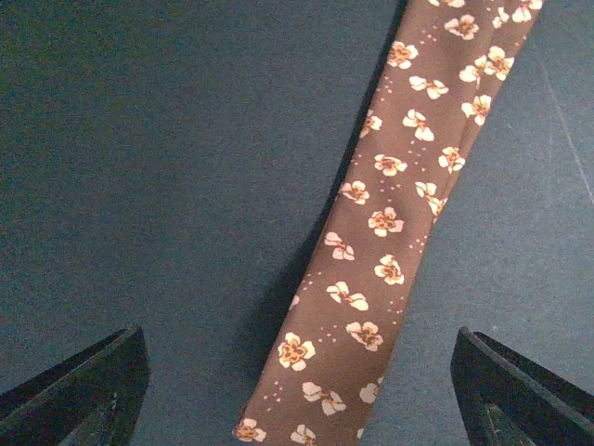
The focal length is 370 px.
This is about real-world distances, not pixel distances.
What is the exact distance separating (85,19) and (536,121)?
0.179 meters

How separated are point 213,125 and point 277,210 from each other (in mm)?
41

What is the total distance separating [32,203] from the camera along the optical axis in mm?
144

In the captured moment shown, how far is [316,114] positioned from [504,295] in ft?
0.316

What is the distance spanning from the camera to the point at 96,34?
143 mm

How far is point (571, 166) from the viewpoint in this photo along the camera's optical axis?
13.1cm

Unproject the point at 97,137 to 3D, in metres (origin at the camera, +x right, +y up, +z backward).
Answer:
(-0.079, 0.035, -0.143)

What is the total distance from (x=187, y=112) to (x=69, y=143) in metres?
0.049

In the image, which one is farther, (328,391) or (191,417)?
(191,417)

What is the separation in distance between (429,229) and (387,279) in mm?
21

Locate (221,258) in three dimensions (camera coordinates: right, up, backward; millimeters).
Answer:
(-29, -12, -138)

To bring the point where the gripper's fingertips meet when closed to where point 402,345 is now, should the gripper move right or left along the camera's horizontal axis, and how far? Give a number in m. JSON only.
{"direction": "right", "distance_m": 0.038}

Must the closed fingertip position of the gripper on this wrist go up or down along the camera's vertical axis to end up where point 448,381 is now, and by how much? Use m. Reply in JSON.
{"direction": "down", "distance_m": 0.024}

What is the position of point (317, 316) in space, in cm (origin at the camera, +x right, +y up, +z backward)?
(0.6, -2.8, -11.4)

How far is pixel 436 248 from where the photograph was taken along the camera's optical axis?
0.437ft

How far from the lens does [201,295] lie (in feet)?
0.455

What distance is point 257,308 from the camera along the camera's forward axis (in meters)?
0.137

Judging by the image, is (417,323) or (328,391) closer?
(328,391)

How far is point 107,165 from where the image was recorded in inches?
5.59

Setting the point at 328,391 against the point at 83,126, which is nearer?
the point at 328,391

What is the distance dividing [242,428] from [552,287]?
0.118 m

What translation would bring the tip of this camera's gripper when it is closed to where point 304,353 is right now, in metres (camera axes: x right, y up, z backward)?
(0.002, -0.007, -0.017)

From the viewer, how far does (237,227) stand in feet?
0.454

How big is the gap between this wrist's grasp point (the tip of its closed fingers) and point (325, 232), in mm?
41

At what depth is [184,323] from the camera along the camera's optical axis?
139 millimetres
